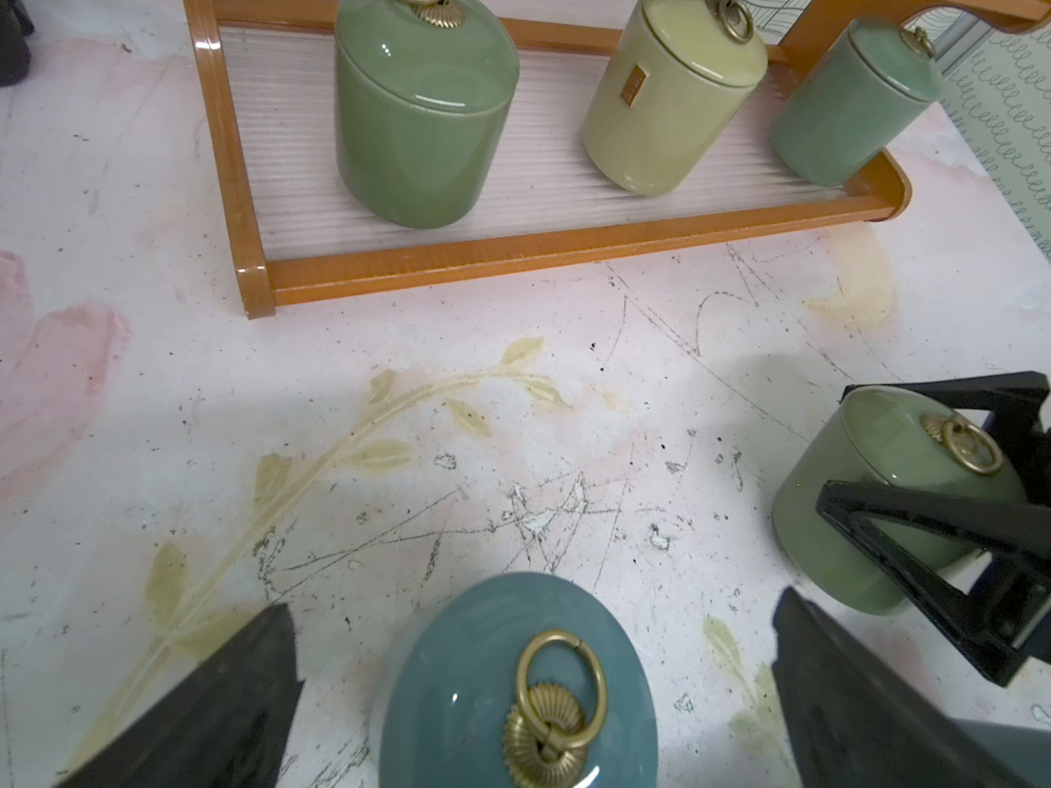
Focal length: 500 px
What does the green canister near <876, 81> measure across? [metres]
0.075 m

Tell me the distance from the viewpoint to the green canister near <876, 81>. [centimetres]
33.5 cm

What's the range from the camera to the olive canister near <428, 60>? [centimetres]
18.9 cm

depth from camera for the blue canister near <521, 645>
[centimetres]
12.7 cm

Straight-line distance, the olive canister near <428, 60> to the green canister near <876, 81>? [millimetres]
314 mm

